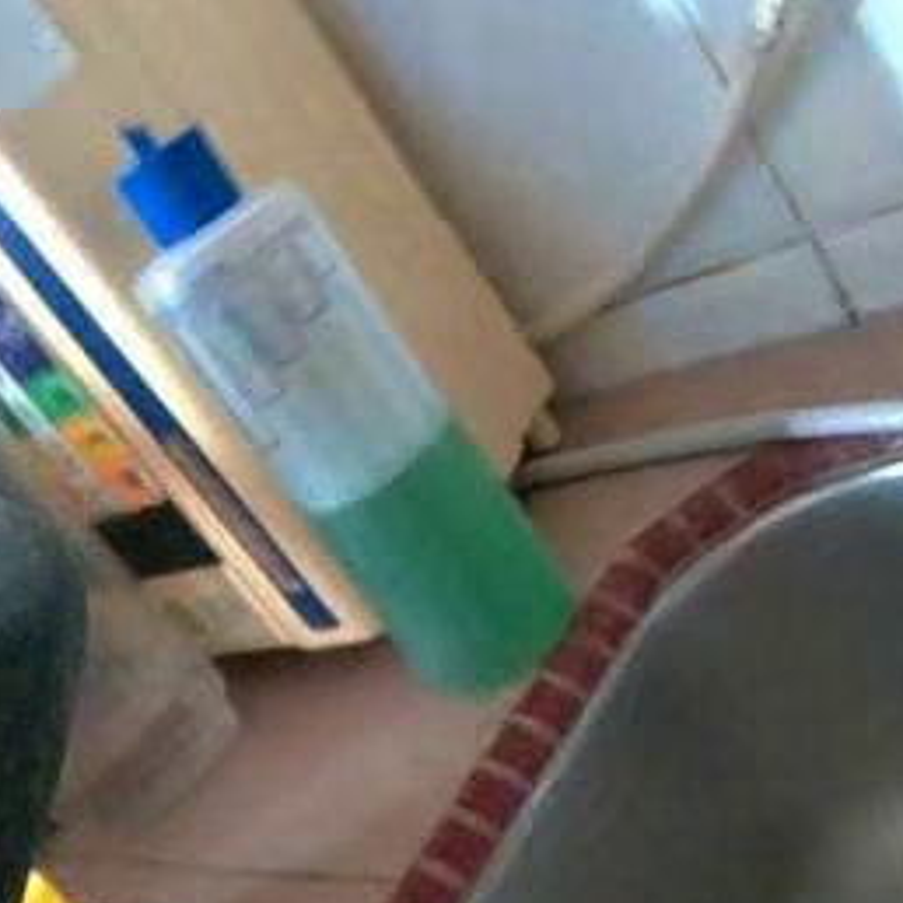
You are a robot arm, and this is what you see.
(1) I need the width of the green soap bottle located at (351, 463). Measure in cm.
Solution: 5.3 centimetres
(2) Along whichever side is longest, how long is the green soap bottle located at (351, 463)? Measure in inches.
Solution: 8.0 inches
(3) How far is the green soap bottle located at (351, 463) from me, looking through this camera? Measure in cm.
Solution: 42.0 centimetres
